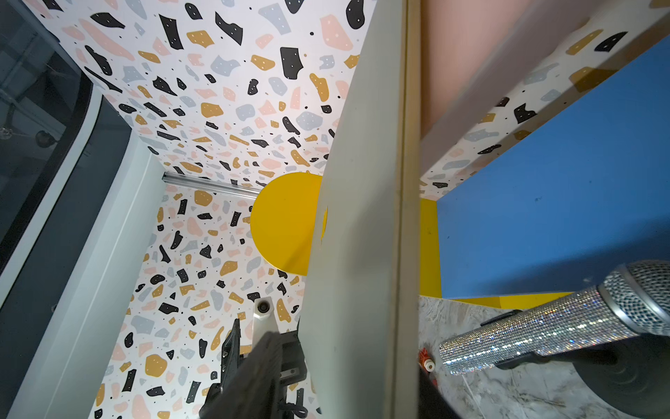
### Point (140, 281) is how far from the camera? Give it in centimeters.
76.2 cm

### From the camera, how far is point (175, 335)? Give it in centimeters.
73.6 cm

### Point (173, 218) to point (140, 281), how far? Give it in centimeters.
20.9 cm

